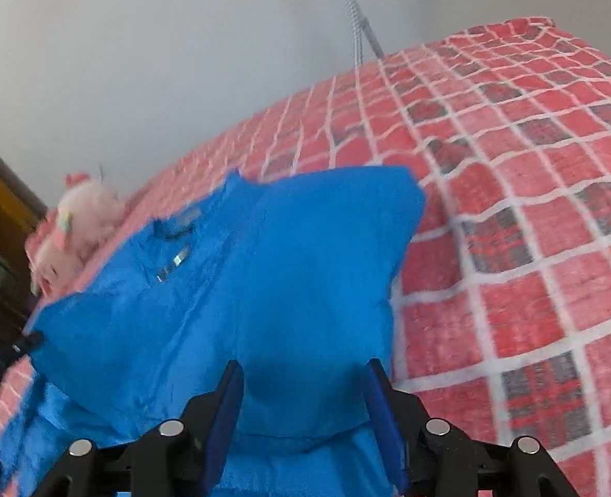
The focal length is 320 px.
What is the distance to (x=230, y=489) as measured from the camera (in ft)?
0.377

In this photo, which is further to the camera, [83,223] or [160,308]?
[83,223]

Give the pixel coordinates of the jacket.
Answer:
[251, 295]

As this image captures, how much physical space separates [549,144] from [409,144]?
4.93 inches

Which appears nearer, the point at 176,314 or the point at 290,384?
the point at 290,384

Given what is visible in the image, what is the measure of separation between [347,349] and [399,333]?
4.3cm

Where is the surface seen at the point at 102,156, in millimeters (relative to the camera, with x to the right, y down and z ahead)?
(-916, -448, 1202)

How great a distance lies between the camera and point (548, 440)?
0.276ft

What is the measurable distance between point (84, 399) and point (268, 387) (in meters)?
0.212

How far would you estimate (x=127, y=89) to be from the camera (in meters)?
0.961

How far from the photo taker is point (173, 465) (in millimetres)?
59

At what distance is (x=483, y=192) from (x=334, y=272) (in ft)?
0.406

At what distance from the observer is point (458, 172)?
0.214 m

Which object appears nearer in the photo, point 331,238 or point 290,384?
point 290,384

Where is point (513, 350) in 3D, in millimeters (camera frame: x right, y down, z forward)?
(97, 45, 119)

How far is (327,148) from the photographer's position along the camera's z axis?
0.334 metres

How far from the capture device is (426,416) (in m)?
0.077

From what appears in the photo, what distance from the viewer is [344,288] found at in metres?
0.146
